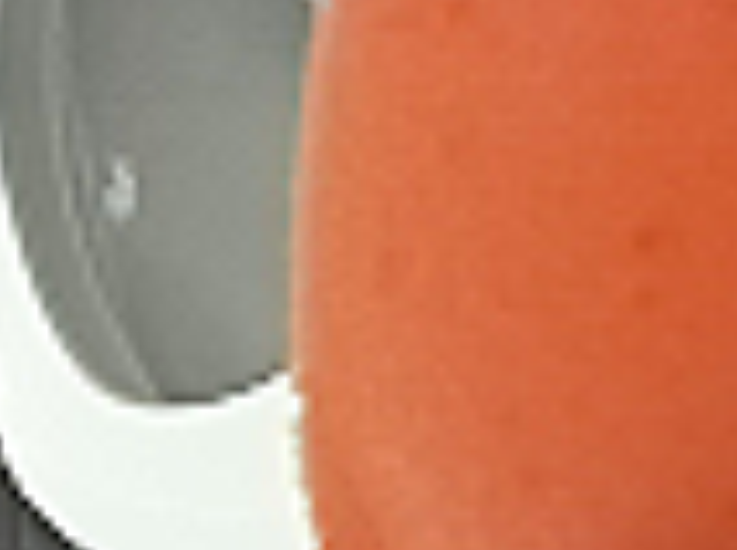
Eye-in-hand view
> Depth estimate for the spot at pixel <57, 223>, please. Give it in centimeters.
Looks like 50.1 cm.
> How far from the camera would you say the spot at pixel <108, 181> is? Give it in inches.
It's about 20.4 in away.
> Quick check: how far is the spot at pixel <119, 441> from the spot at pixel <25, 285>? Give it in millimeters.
Around 94 mm.
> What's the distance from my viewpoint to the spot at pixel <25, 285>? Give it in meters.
It's roughly 0.483 m from the lens.
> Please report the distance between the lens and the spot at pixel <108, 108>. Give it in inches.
20.2 in from the camera.
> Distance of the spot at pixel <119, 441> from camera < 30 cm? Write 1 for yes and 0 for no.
0
